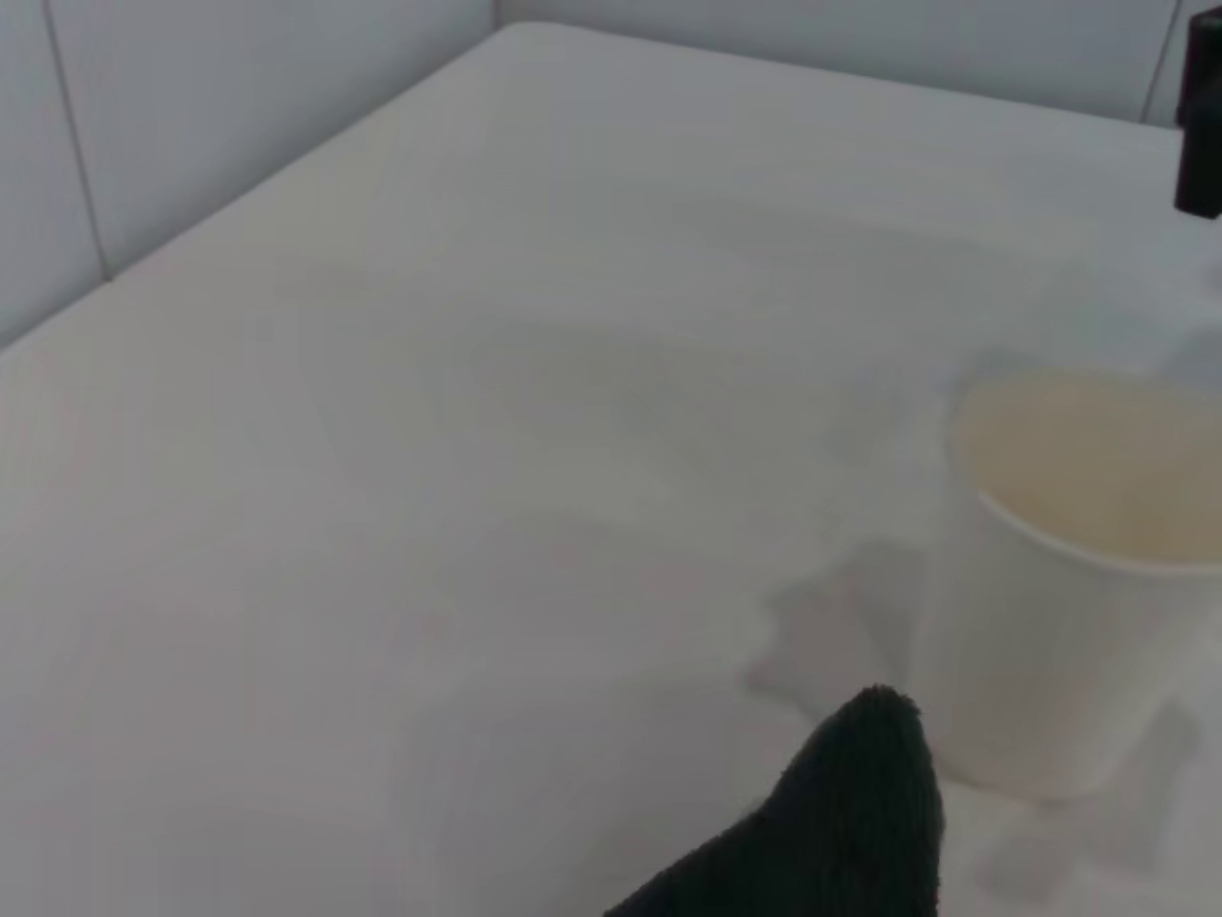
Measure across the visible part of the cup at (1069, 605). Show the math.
Physical span ≈ 9.8 cm
Edges: (1040, 795), (1106, 376)
Apparent span = √((1106 - 1040)² + (795 - 376)²) = 424 px
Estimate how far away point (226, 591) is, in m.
0.310
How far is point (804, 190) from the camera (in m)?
0.555
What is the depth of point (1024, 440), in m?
0.273
